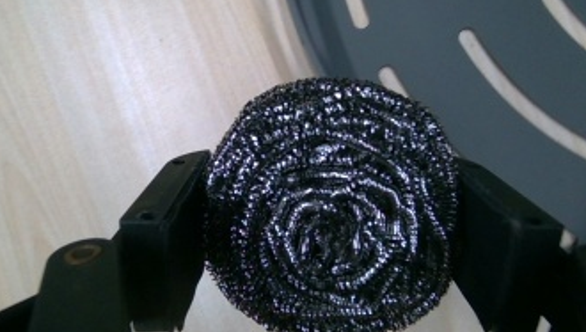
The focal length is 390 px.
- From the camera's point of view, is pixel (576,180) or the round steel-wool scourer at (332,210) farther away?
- Pixel (576,180).
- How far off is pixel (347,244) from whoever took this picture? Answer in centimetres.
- 6.4 cm.
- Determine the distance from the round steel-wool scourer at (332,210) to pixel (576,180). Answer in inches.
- 6.6 in.
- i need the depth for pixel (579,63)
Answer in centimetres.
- 17.5 cm.
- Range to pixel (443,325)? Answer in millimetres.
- 189 mm.
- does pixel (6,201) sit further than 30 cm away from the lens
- No.
